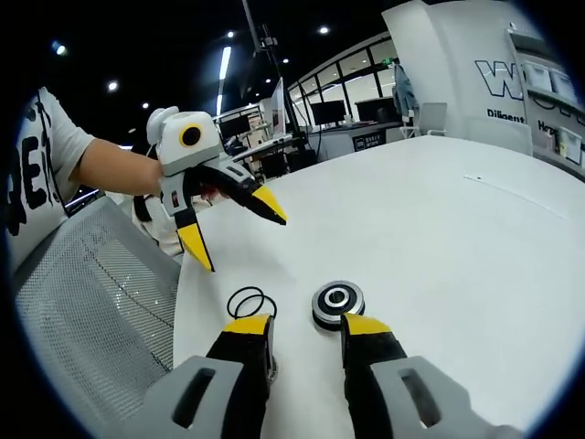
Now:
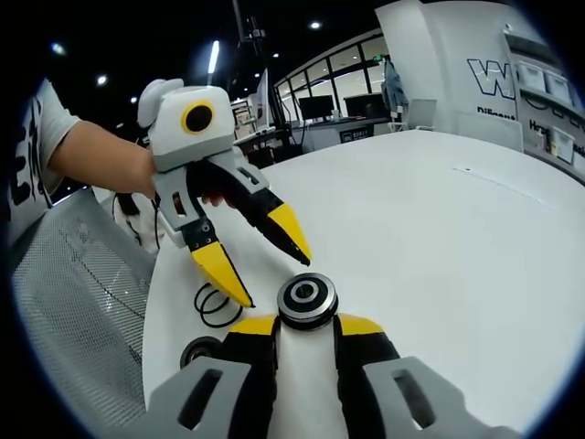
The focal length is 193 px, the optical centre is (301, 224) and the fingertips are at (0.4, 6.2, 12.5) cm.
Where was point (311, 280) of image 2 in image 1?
[341, 287]
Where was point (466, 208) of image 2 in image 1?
[475, 217]
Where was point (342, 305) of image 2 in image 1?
[367, 308]
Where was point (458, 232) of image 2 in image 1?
[467, 242]
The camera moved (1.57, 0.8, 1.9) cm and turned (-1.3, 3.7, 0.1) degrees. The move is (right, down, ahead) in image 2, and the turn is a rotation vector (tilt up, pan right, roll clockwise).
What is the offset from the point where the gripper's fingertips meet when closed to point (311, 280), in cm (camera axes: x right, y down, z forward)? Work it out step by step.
In image 1: (341, 287)
Lens distortion: too large to triangulate
Depth by eye ≈ 13.6 cm
Right of the camera ≈ 0.7 cm
Down from the camera ≈ 4.1 cm
From the fingertips = (right, down, depth) − fingertips = (0.7, 4.1, 13.6) − (0.4, 6.2, 12.5) = (0.3, -2.1, 1.1) cm
Would closing now pinch that exact spot? no
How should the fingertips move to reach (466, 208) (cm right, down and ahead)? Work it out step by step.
In image 1: (475, 217)
Lens distortion: too large to triangulate
Depth by eye ≈ 18.7 cm
Right of the camera ≈ 22.0 cm
Down from the camera ≈ -2.2 cm
From the fingertips = (right, down, depth) − fingertips = (22.0, -2.2, 18.7) − (0.4, 6.2, 12.5) = (21.6, -8.4, 6.2) cm
Would closing now pinch that exact spot? no
